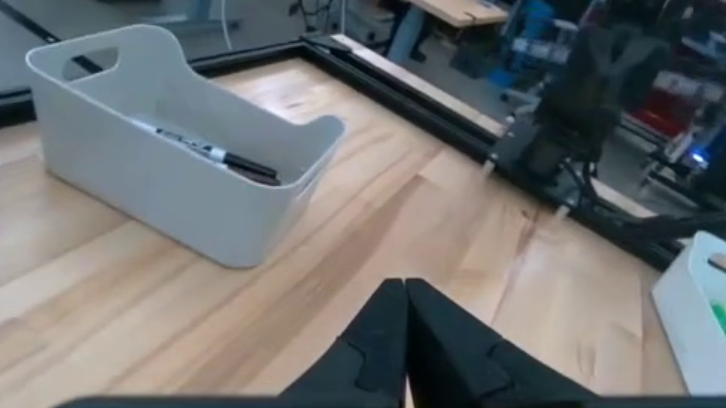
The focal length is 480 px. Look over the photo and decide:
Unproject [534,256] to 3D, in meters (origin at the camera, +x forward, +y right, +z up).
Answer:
(0.503, 0.180, -0.056)

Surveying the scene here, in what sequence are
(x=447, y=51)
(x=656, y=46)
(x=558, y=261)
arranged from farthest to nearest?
(x=447, y=51) > (x=558, y=261) > (x=656, y=46)

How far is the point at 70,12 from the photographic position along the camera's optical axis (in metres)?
2.393

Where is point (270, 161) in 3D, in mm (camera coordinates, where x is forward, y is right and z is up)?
(431, -82, 37)

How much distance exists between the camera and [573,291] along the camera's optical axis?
0.480m

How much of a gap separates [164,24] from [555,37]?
8.572 feet

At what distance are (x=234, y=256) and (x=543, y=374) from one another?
29.1 cm

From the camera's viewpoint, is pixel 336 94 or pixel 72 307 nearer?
pixel 72 307

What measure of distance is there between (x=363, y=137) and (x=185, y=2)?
2.926 m

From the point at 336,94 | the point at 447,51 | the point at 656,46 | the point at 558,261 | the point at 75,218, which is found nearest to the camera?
the point at 75,218

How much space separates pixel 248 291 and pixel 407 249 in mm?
159

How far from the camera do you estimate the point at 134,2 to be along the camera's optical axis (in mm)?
2773

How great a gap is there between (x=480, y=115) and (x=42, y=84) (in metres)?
0.622

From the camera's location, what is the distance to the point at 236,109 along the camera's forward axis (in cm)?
42.6

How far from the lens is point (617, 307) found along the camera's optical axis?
0.485 metres

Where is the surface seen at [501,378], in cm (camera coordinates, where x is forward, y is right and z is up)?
(6.2, 1.8, -2.3)

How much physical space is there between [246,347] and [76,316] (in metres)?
0.097

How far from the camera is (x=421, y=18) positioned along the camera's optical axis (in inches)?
83.79

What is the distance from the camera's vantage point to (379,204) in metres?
0.476

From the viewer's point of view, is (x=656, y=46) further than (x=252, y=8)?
No

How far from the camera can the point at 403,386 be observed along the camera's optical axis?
0.066 m

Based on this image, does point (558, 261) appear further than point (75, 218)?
Yes

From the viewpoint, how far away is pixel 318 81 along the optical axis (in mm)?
660
